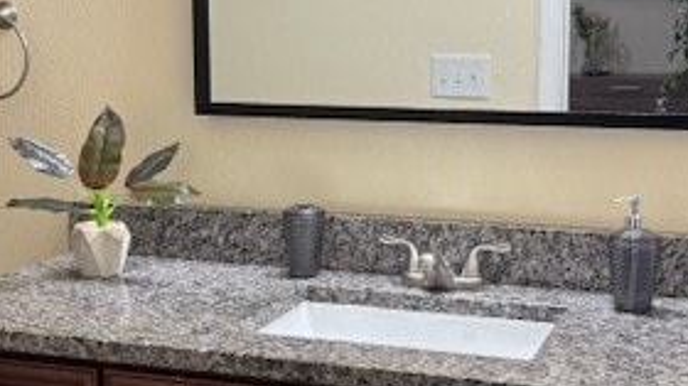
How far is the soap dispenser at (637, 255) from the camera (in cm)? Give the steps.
Opposite edges: (633, 196), (633, 314)
Physical span ~ 18.1 cm
Span in the image = 314 - 196 = 118 px
Focal length ~ 1230 px
Distance from the camera = focal length * physical span / span in the image = 1230 * 18.1 / 118 = 188.7 cm
